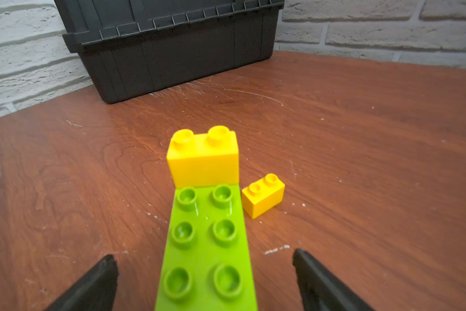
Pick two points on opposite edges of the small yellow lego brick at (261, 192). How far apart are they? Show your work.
Actual span ≈ 2.4 cm
Endpoints: (255, 182), (271, 208)
Span in pixels = √((271 − 255)² + (208 − 182)²) = 31 px
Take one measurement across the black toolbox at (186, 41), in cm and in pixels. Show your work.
Actual span ≈ 40.4 cm
Endpoints: (65, 41), (273, 41)
Span in pixels = 273 − 65 = 208 px
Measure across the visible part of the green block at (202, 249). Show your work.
Actual span ≈ 3.7 cm
Endpoints: (165, 249), (248, 249)
Span in pixels = 248 − 165 = 83 px
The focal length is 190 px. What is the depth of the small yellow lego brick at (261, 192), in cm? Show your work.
Distance = focal length × actual span / span in pixels = 190 × 2.4 / 31 = 14.7 cm
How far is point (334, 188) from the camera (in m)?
0.163
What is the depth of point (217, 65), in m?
0.401
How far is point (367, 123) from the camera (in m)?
0.226
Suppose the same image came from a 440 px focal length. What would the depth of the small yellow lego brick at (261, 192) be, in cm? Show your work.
Distance = focal length × actual span / span in pixels = 440 × 2.4 / 31 = 34.1 cm
